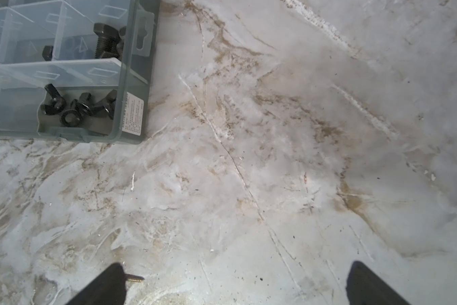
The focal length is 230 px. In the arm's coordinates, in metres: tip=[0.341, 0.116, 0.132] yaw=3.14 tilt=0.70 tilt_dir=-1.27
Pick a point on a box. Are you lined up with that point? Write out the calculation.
Box: at (142, 48)
Where the gripper would land if lowered straight down: (267, 230)
Error right in the image ≈ -0.113 m
Error up in the image ≈ 0.164 m
Image right, in the arm's axes = (cos(yaw), sin(yaw)) = (cos(3.14), sin(3.14)) = (-1.000, 0.002)
Image up, in the arm's axes = (-sin(yaw), cos(yaw)) = (-0.002, -1.000)
Move = error right · image right + error up · image up = -0.113 · (-1.000, 0.002) + 0.164 · (-0.002, -1.000) = (0.113, -0.164) m
Target = tip + move = (0.341, 0.116) + (0.113, -0.164) = (0.454, -0.048) m
Distance to move = √(0.113² + (-0.164)²) = 0.199 m
Lined up (within 0.02 m)? 0.199 ≥ 0.02, so no
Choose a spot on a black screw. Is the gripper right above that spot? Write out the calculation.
Black screw: at (103, 43)
Where the gripper would land if lowered straight down: (267, 230)
Error right in the image ≈ -0.176 m
Error up in the image ≈ 0.189 m
Image right, in the arm's axes = (cos(yaw), sin(yaw)) = (cos(3.14), sin(3.14)) = (-1.000, 0.002)
Image up, in the arm's axes = (-sin(yaw), cos(yaw)) = (-0.002, -1.000)
Move = error right · image right + error up · image up = -0.176 · (-1.000, 0.002) + 0.189 · (-0.002, -1.000) = (0.176, -0.189) m
Target = tip + move = (0.341, 0.116) + (0.176, -0.189) = (0.517, -0.073) m
Distance to move = √(0.176² + (-0.189)²) = 0.258 m
Lined up (within 0.02 m)? 0.258 ≥ 0.02, so no
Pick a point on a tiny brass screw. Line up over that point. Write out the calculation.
Tiny brass screw: at (135, 277)
Where the gripper would land if lowered straight down: (267, 230)
Error right in the image ≈ -0.133 m
Error up in the image ≈ -0.045 m
Image right, in the arm's axes = (cos(yaw), sin(yaw)) = (cos(3.14), sin(3.14)) = (-1.000, 0.002)
Image up, in the arm's axes = (-sin(yaw), cos(yaw)) = (-0.002, -1.000)
Move = error right · image right + error up · image up = -0.133 · (-1.000, 0.002) + (-0.045) · (-0.002, -1.000) = (0.133, 0.045) m
Target = tip + move = (0.341, 0.116) + (0.133, 0.045) = (0.474, 0.161) m
Distance to move = √(0.133² + 0.045²) = 0.140 m
Lined up already (within 0.02 m)? 0.140 ≥ 0.02, so no
